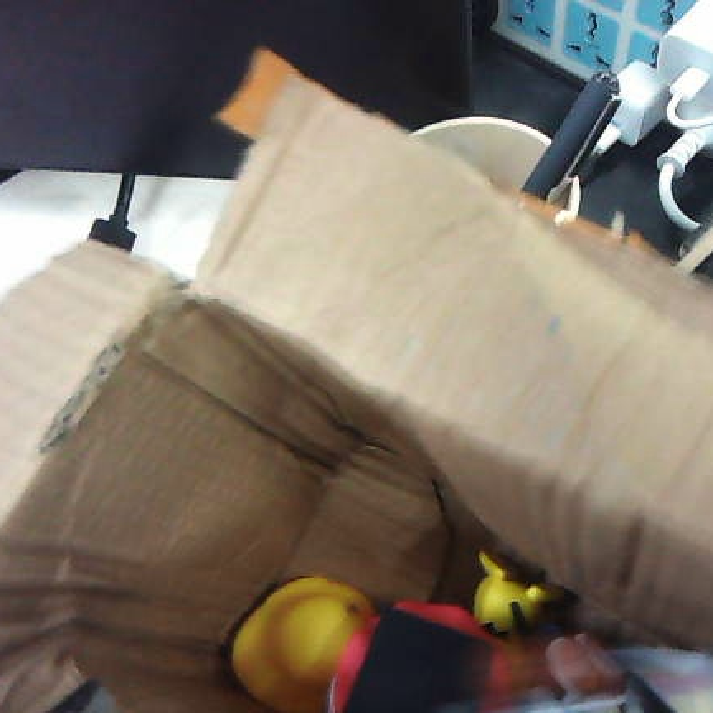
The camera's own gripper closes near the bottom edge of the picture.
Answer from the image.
### please estimate depth for the brown corrugated paper box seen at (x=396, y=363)
Answer in inches.
6.2 inches

